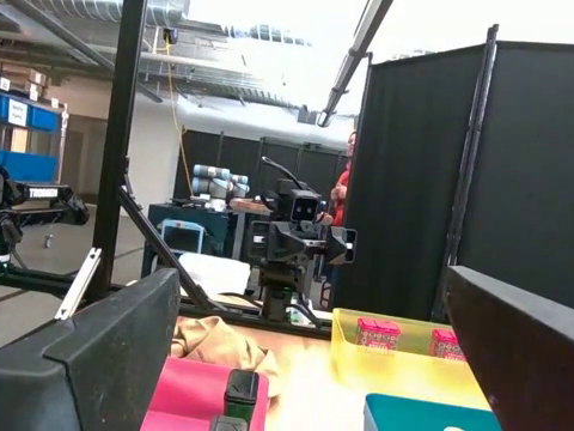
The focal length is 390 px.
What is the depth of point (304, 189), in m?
0.684
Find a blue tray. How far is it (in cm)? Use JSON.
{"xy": [395, 413], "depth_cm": 43.2}
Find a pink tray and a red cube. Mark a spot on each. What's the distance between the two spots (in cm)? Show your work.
Pink tray: pixel (188, 400), depth ≈ 44.2 cm
Red cube: pixel (379, 333), depth ≈ 62.4 cm
Difference in the image plane ≈ 27.2 cm
Depth difference = 62.4 − 44.2 = 18.2 cm
Distance = √(difference in the image plane² + depth difference²) = √(27.2² + 18.2²) = 32.7 cm
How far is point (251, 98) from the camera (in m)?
4.832
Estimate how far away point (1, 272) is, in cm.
78.1
